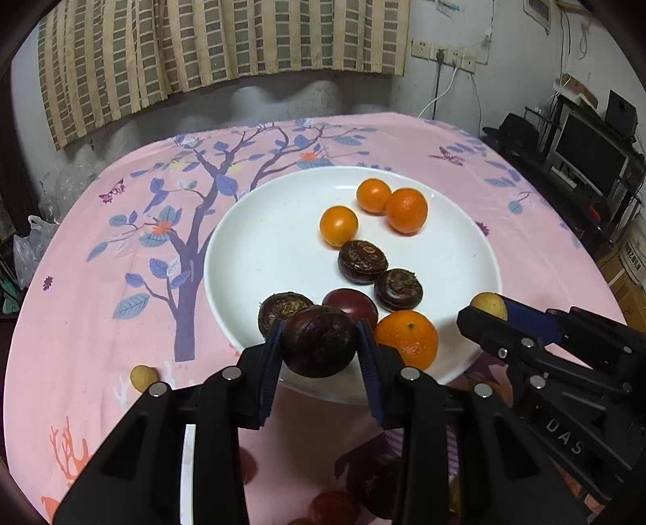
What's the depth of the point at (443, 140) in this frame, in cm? 43.0cm
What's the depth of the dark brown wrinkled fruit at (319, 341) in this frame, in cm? 10.2cm
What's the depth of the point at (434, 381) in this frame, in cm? 7.0cm
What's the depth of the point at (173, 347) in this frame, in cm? 17.0cm
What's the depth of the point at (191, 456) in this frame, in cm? 11.4cm
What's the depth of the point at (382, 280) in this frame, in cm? 18.1cm
